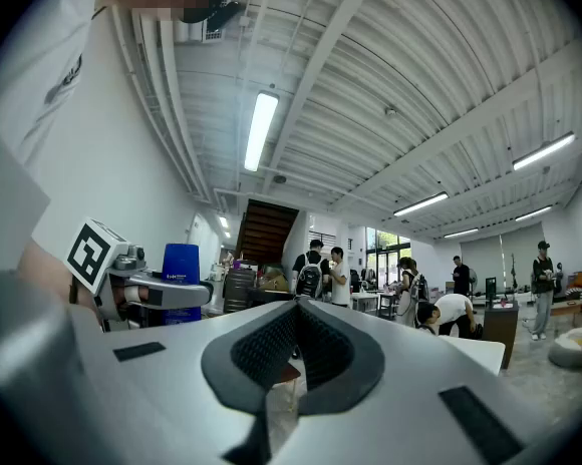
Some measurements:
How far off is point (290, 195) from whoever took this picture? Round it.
It's roughly 11 feet from the lens.
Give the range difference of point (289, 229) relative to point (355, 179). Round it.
Looks like 6 feet.
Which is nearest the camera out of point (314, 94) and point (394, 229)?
Point (314, 94).
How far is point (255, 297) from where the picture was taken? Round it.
7 feet or so.
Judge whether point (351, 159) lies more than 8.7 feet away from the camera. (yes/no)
No
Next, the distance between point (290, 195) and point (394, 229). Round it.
About 12 feet apart.
